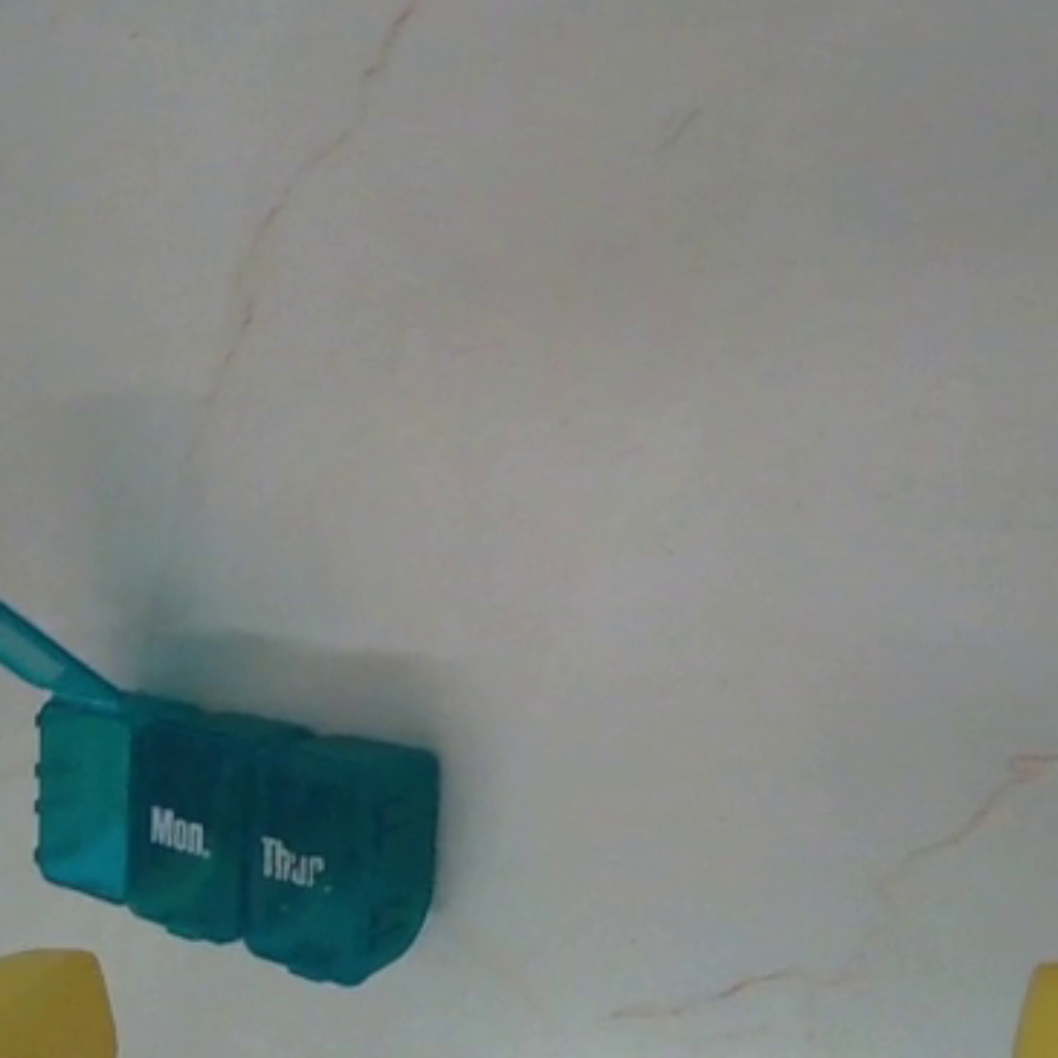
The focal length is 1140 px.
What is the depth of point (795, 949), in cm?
18.2
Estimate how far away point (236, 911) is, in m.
0.207
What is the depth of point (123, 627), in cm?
24.7
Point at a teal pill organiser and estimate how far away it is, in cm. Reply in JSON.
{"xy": [236, 836], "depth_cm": 20.5}
